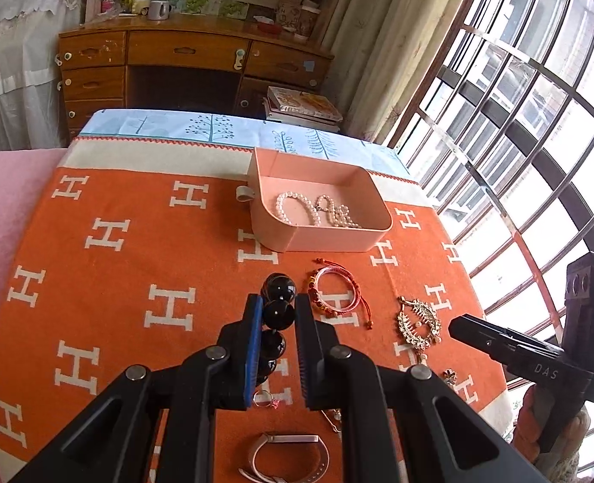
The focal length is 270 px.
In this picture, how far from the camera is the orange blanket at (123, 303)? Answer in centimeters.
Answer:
21 cm
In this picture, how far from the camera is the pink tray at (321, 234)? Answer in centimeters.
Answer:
29 cm
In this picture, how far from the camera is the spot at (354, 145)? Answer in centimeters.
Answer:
53 cm
